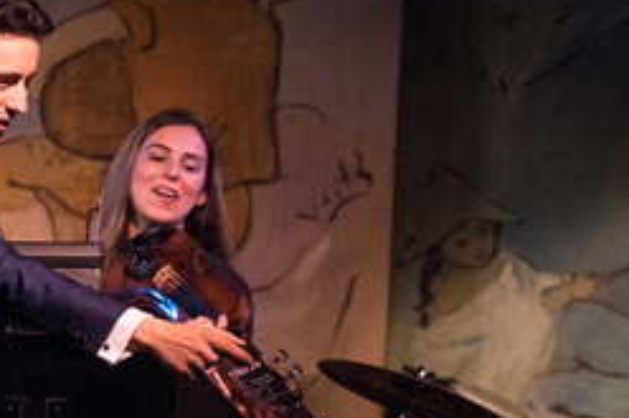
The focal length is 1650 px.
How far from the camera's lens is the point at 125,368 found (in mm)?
3185

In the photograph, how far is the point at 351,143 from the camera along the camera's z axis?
19.4 ft

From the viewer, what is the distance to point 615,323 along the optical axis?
6.09 metres

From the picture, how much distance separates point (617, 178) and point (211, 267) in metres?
2.14

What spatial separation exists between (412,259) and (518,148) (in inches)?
22.3

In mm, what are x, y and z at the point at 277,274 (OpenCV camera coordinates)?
(-133, 237, 5937)

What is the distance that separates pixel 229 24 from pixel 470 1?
0.90m

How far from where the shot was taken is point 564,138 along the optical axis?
6109mm

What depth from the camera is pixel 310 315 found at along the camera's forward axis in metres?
5.92

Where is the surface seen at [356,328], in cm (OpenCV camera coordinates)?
(15, 42, 589)

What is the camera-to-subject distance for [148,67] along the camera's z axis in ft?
19.6

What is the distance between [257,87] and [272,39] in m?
0.18

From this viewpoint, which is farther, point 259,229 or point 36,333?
point 259,229

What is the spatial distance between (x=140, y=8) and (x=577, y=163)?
1.69m

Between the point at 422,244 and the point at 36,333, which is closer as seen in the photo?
the point at 36,333

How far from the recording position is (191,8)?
5.94 m

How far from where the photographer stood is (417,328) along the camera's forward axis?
6.08 m

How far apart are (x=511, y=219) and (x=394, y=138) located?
56cm

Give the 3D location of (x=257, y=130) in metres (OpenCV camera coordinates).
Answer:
(-0.21, -0.28, 5.94)

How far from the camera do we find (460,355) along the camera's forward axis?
6073 mm
